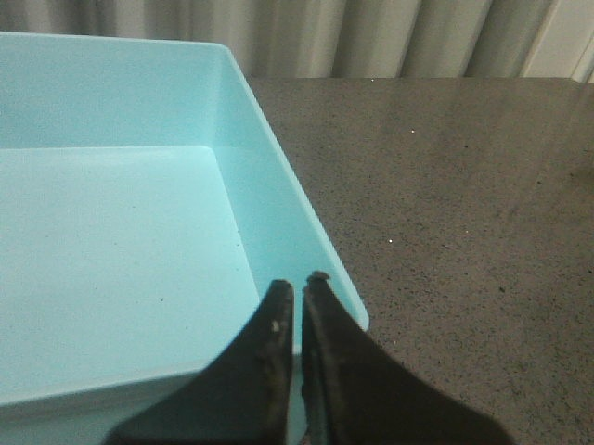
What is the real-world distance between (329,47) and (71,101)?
0.37 m

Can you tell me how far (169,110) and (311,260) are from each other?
241 mm

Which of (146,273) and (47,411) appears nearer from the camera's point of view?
(47,411)

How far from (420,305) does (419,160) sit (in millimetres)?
214

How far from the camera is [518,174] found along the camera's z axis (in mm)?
514

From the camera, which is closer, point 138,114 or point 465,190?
point 138,114

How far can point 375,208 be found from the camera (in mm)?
416

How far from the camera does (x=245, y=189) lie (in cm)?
32.6

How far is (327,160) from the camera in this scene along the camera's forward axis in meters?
0.47

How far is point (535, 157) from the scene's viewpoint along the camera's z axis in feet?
1.83

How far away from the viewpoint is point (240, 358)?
0.07 m

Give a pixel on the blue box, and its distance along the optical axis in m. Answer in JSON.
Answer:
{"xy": [121, 250], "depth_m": 0.318}

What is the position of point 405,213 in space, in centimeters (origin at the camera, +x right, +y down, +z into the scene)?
(9.8, 0.9, 41.7)

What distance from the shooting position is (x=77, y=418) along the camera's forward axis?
150 mm

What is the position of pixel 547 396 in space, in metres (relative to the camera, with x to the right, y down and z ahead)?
(0.155, 0.120, 0.287)

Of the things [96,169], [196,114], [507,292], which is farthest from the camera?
[196,114]

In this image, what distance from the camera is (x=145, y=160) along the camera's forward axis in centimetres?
40.1

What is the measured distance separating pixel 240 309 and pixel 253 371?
23.1 cm
